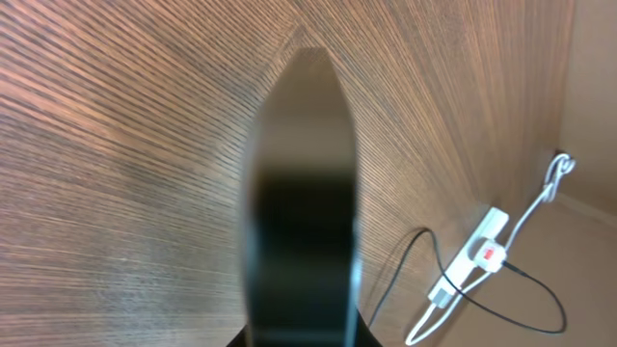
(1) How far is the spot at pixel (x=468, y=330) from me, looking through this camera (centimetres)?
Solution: Around 82.1 centimetres.
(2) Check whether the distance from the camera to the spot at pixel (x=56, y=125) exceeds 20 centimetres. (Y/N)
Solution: N
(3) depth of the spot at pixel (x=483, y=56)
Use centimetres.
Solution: Roughly 29.3 centimetres.
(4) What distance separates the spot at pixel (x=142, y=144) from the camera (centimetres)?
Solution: 13.7 centimetres, roughly.
